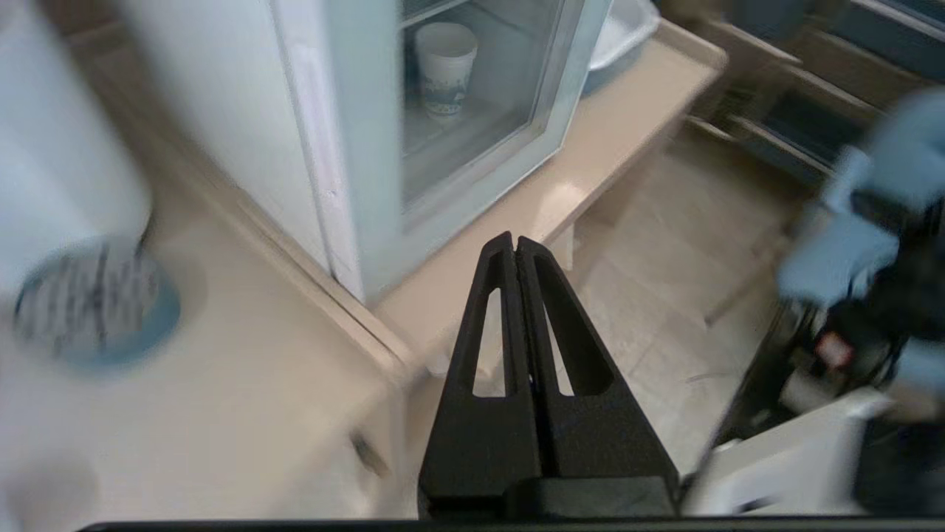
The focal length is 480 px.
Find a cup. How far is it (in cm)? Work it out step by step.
Pixel: (447, 45)
Edges: (420, 73), (469, 73)
Size in pixels = 469 - 420 = 49 px
Physical size ≈ 6.2 cm
Distance from the camera = focal length · physical size / size in pixels = 480 · 6.2 / 49 = 60.7 cm
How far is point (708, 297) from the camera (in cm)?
172.5
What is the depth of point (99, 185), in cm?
45.7
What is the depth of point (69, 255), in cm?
46.7
